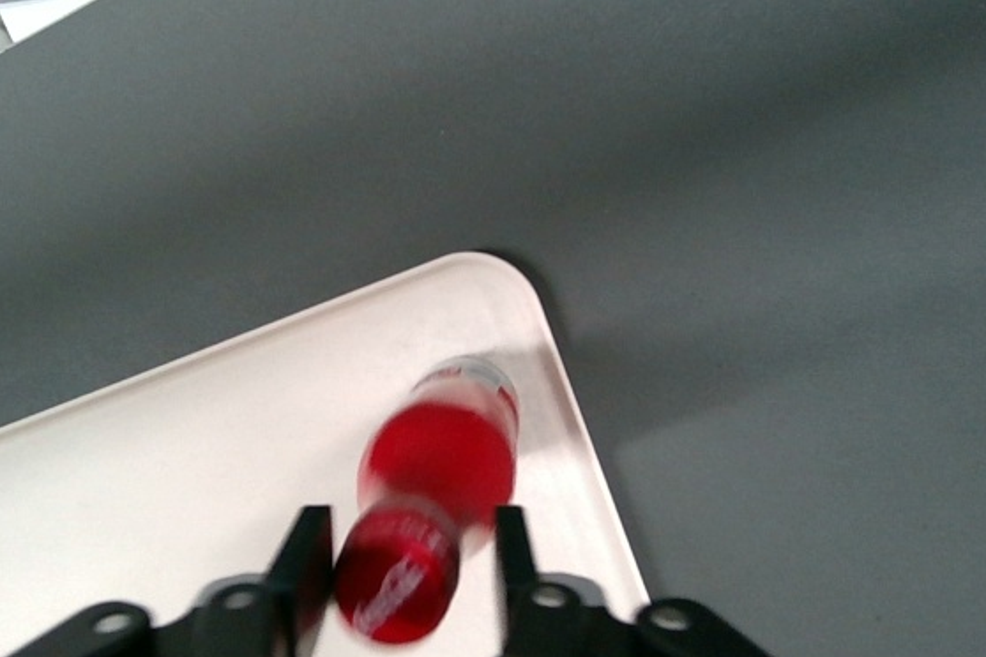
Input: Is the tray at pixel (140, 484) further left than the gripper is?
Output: yes
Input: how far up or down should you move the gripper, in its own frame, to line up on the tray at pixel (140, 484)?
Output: 6.2 centimeters down
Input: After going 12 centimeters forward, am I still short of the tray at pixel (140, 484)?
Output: yes
